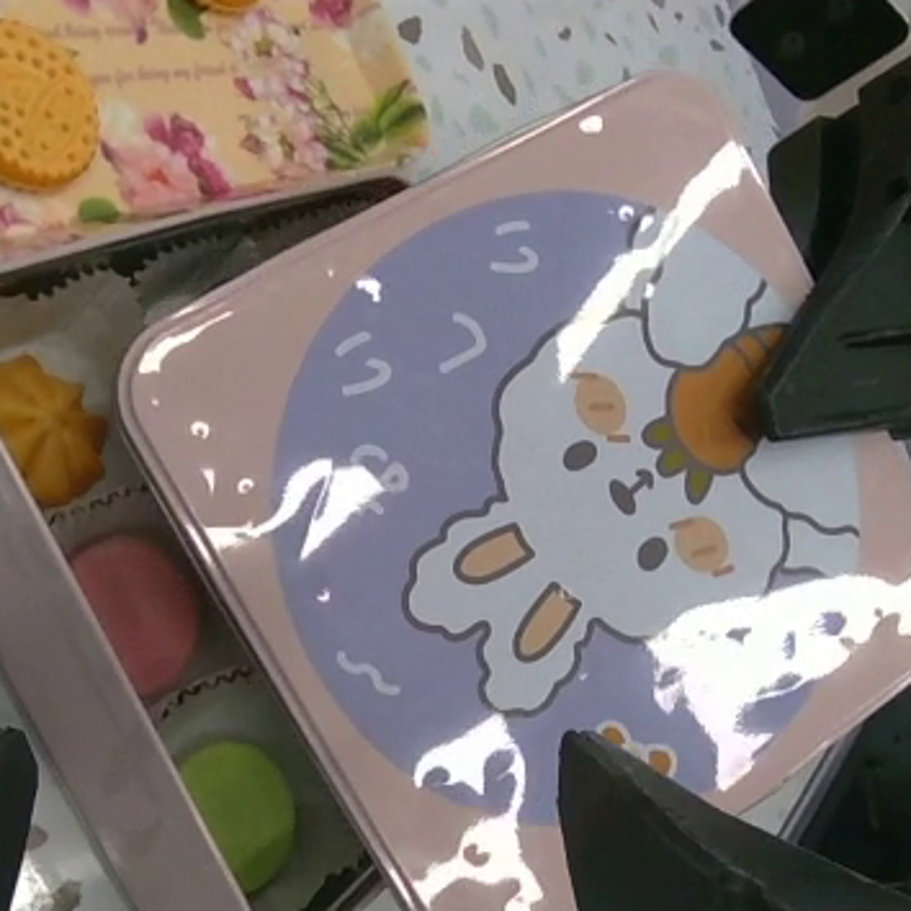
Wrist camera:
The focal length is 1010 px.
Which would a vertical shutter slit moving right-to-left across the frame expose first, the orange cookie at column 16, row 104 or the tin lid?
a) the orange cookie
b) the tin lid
b
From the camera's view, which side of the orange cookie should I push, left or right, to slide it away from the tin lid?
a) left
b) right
b
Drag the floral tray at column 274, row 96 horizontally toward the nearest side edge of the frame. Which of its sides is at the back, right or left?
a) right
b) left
a
